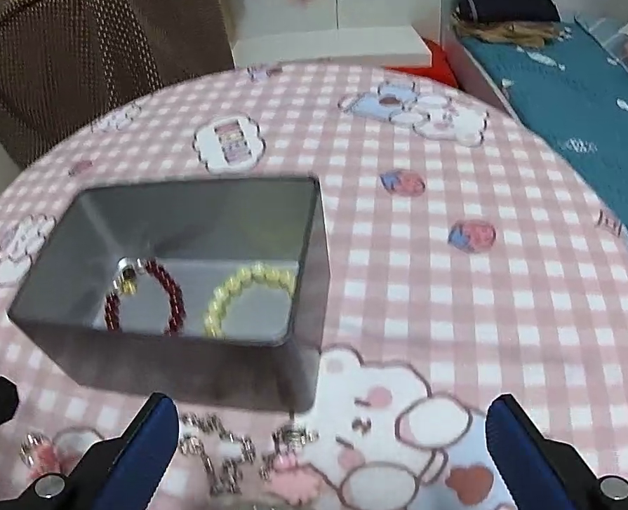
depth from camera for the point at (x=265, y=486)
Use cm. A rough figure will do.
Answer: The z-distance from the camera to the point at (x=265, y=486) is 17 cm.
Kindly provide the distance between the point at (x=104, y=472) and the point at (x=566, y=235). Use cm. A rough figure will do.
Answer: A straight line from the point at (x=104, y=472) to the point at (x=566, y=235) would be 28 cm long.
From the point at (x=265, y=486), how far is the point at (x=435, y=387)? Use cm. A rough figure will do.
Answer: A string stretched from the point at (x=265, y=486) to the point at (x=435, y=387) would measure 9 cm.
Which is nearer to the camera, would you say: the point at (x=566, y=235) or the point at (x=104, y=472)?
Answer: Weighing the point at (x=566, y=235) against the point at (x=104, y=472) for camera distance, the nearer is the point at (x=104, y=472).
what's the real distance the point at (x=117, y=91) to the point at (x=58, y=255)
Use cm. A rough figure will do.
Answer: The distance separating the point at (x=117, y=91) and the point at (x=58, y=255) is roughly 69 cm.
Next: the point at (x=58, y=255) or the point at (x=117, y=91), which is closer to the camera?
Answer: Of the point at (x=58, y=255) and the point at (x=117, y=91), the one in front from the camera's view is the point at (x=58, y=255).
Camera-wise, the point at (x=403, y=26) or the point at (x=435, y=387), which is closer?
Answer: Of the point at (x=403, y=26) and the point at (x=435, y=387), nearest the camera position is the point at (x=435, y=387).
